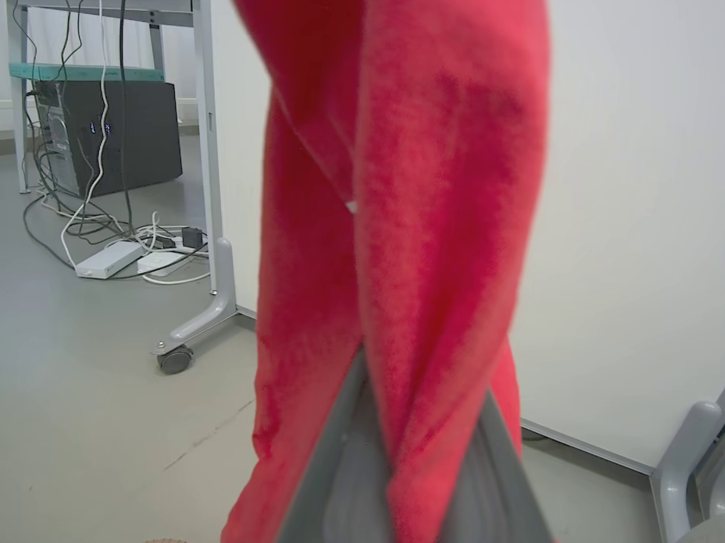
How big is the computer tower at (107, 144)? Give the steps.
Actual span ≈ 46.1 cm
Edge pixels: (107, 81), (108, 193)
Span in pixels = √((108 - 107)² + (193 - 81)²) = 112 px
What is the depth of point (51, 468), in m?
0.577
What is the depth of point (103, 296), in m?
0.997
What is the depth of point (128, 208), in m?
1.509
